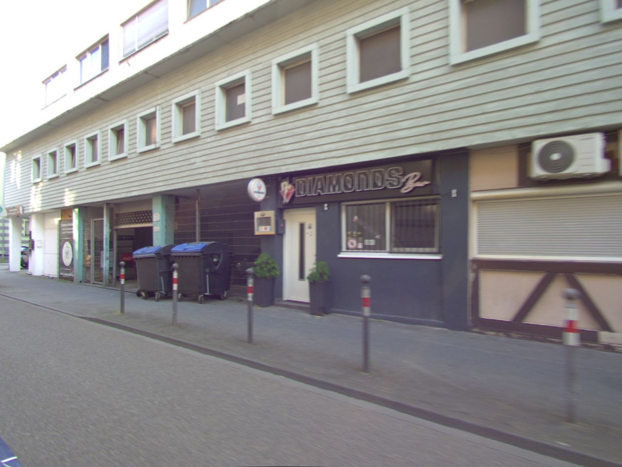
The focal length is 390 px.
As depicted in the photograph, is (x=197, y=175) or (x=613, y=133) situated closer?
(x=613, y=133)

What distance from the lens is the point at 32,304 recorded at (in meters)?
9.54

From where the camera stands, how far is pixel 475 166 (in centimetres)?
641

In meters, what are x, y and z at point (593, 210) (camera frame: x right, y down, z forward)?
(3.88, -0.31, 5.61)

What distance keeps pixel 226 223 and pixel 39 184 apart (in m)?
10.4

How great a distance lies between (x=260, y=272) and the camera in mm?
8561

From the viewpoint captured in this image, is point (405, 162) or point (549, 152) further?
point (405, 162)

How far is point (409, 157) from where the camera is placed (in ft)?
22.7

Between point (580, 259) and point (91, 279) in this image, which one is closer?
point (580, 259)

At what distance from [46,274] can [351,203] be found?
16.7 meters

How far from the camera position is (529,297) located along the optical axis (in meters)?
5.97

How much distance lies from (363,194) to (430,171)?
1309 mm

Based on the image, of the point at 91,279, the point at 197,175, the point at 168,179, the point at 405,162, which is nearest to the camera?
the point at 405,162

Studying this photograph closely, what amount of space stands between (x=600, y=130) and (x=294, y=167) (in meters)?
4.96

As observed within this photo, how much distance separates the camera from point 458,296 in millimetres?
6523

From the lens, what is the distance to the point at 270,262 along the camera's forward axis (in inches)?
342

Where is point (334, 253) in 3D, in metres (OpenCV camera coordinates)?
(0.47, 0.40, 7.86)

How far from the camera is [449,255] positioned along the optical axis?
661cm

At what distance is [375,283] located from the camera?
292 inches

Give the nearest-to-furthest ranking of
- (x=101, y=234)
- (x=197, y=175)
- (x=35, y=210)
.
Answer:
1. (x=197, y=175)
2. (x=101, y=234)
3. (x=35, y=210)

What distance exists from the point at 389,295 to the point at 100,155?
11.5 meters

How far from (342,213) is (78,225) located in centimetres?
1219

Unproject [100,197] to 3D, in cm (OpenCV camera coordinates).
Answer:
(-746, -123, 1325)
